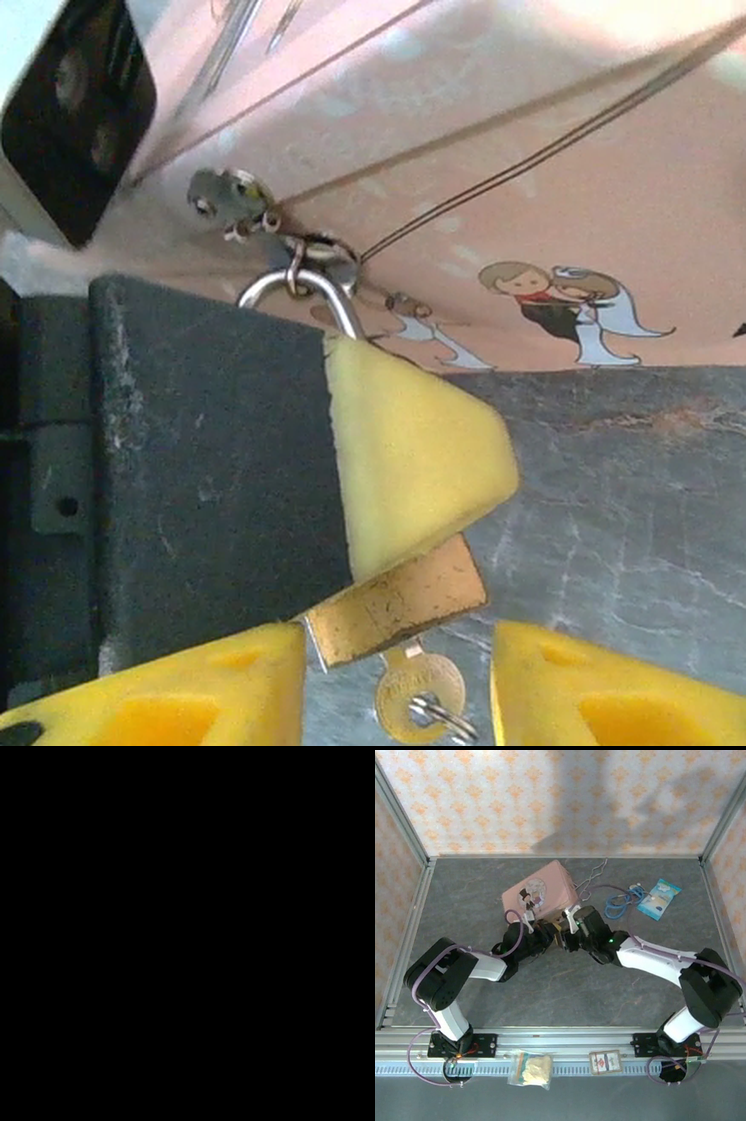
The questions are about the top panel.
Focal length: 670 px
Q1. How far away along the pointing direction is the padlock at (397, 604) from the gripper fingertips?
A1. 1.3 centimetres

